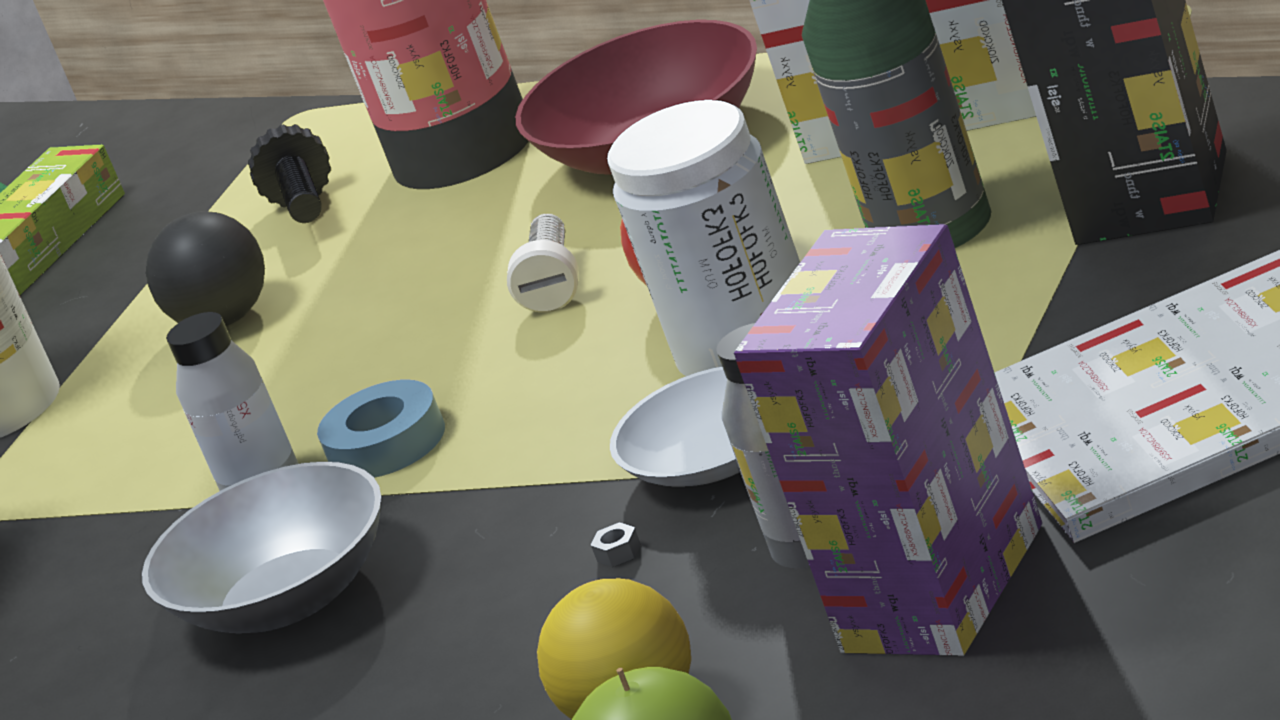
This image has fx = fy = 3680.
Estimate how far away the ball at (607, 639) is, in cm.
155.6
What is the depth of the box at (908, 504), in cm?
157.8
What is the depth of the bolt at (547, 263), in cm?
197.7
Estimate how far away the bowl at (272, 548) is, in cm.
176.5
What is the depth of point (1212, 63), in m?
2.336
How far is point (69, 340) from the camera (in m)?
2.131
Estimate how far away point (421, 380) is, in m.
1.946
